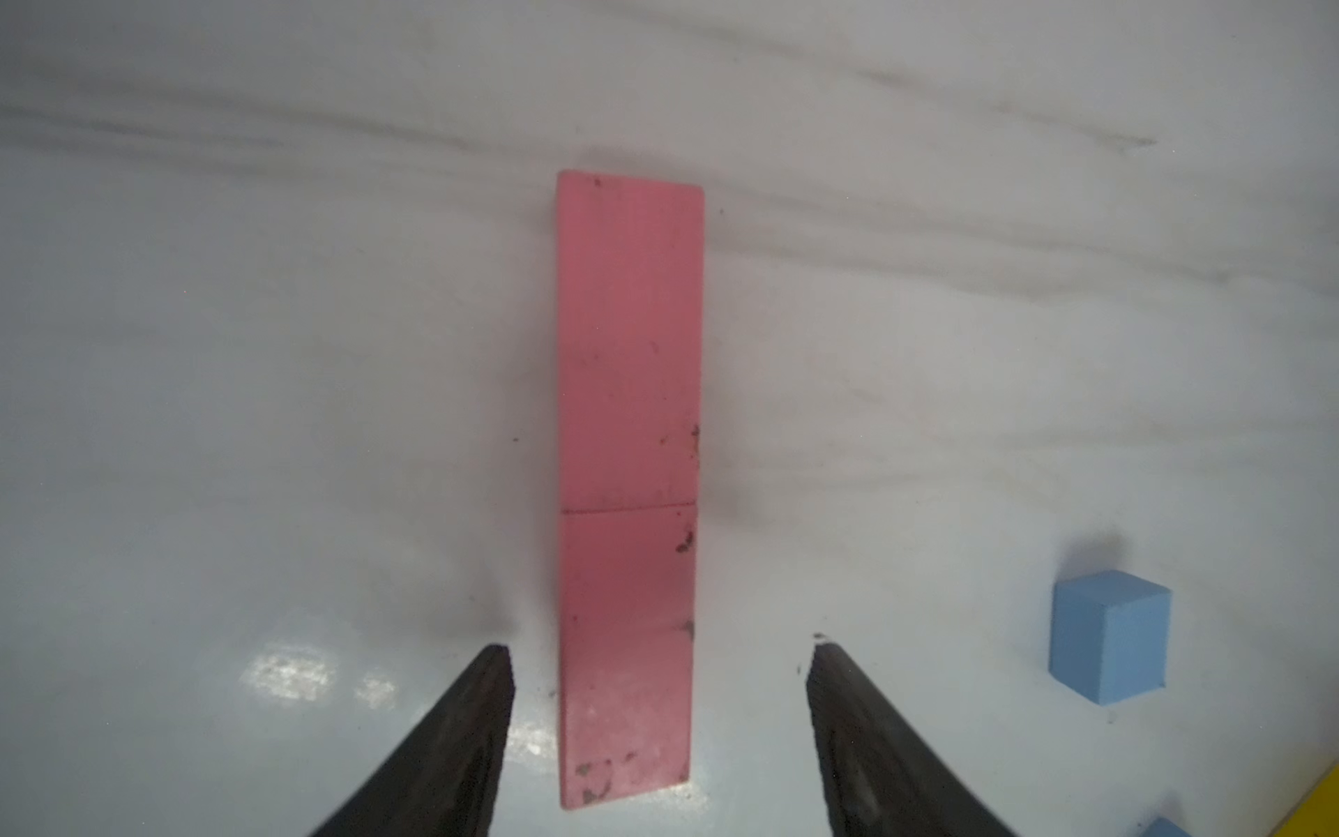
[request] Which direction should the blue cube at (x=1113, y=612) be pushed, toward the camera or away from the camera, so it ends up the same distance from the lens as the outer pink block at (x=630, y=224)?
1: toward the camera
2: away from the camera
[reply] 1
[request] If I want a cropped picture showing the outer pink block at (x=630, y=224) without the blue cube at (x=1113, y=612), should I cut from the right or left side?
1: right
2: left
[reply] 1
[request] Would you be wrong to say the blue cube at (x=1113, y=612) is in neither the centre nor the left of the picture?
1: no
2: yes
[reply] 1
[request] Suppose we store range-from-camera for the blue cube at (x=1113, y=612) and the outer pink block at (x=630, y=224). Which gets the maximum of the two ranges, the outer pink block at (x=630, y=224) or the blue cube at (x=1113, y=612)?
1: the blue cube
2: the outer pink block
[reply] 1
